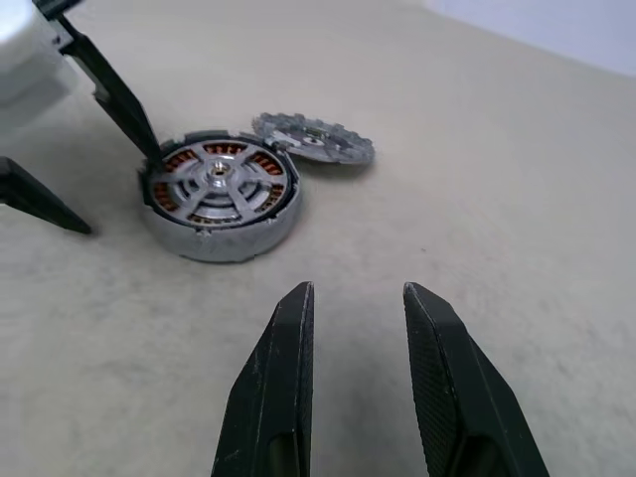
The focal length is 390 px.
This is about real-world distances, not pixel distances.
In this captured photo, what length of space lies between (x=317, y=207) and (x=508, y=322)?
0.128 m

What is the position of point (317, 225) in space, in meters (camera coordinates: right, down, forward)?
(0.003, -0.009, 0.241)

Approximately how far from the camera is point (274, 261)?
217 mm

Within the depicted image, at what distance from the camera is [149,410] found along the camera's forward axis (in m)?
0.156

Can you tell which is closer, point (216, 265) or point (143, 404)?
point (143, 404)

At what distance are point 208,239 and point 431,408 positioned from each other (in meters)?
0.147

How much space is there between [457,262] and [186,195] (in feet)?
0.525

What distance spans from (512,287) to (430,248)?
0.050 metres

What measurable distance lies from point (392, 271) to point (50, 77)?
175mm

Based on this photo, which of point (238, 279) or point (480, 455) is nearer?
point (480, 455)

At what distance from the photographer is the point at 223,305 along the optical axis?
19.4cm

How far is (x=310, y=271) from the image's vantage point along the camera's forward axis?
21.5cm

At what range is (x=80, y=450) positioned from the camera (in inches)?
5.62

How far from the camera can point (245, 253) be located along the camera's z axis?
20.9 centimetres

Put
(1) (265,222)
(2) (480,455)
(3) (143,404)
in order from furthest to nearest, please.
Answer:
1. (1) (265,222)
2. (3) (143,404)
3. (2) (480,455)

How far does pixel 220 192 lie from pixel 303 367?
0.158 meters

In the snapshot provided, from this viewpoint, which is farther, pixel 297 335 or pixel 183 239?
pixel 183 239

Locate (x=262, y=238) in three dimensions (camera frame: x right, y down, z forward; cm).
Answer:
(-2.6, 0.0, 20.9)

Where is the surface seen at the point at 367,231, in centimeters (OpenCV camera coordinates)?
(3.4, -0.5, 24.2)

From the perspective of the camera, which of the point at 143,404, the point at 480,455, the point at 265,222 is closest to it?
the point at 480,455

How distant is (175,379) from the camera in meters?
0.165

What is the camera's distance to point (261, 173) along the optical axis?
232 millimetres

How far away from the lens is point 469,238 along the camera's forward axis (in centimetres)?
24.8
